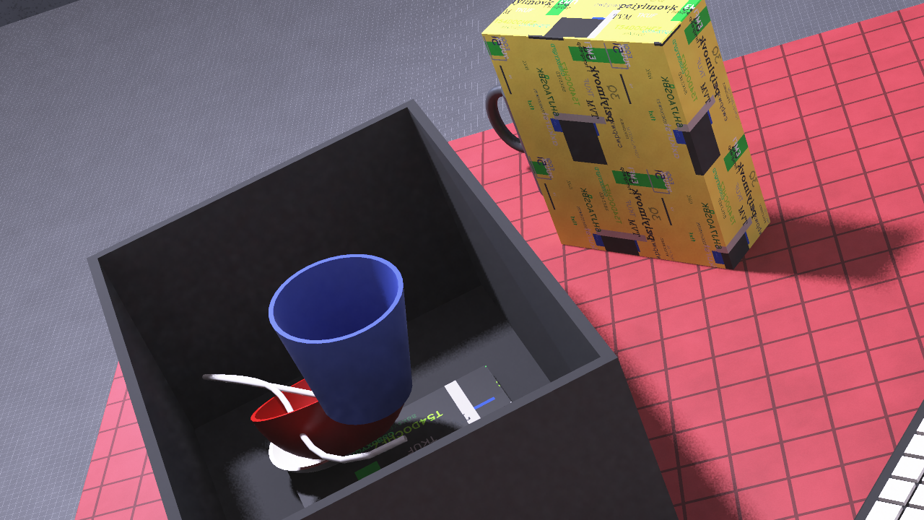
Compute the norm of the vector from the spot at pixel (x=280, y=265) to the box at (x=631, y=126). A rough figure will do.
0.3 m
From the spot at pixel (x=429, y=291), how far is the cup at (x=356, y=360)? A rough figure will do.
0.3 m
How far into the scene is the spot at pixel (x=386, y=361), counting from the camera? A rough figure will do.
1.1 m
Identify the one closer to the camera: the cup at (x=356, y=360) or the spot at pixel (x=159, y=383).
the cup at (x=356, y=360)
